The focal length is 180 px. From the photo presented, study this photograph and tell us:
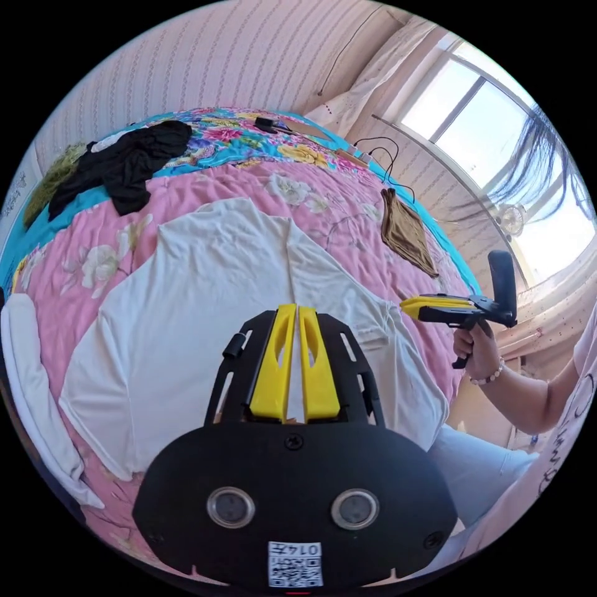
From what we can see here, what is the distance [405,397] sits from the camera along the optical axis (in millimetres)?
243

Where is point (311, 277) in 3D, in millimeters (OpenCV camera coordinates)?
(17, -45, 281)

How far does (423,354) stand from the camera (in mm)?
297

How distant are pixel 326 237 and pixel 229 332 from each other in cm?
24.7

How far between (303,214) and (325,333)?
12.00 inches

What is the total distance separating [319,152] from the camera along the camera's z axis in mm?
589

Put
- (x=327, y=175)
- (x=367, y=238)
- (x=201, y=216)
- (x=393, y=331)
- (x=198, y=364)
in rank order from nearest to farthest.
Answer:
(x=198, y=364)
(x=201, y=216)
(x=393, y=331)
(x=367, y=238)
(x=327, y=175)

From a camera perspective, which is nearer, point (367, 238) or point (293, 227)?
point (293, 227)

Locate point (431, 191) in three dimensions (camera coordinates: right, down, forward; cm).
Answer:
(102.5, -88.0, 96.3)

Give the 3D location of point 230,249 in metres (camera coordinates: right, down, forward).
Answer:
(-0.106, -0.084, 0.245)

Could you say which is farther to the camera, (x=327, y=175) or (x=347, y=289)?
(x=327, y=175)

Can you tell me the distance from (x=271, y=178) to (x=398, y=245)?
371 mm

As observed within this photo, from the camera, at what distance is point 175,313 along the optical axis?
0.190 m

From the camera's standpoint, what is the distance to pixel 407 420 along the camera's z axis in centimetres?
22.7

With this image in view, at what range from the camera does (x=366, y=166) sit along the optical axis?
26.95 inches

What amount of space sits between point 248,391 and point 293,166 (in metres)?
0.573

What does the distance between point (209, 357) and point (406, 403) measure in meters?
0.313

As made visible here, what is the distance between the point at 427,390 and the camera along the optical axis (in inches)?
10.42

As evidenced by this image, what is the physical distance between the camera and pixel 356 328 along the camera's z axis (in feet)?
0.872

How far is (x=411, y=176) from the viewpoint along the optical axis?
3.355 feet

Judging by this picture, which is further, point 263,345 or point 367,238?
point 367,238

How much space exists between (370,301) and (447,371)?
0.265 m

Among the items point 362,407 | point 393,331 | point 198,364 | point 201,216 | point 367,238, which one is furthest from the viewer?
point 367,238
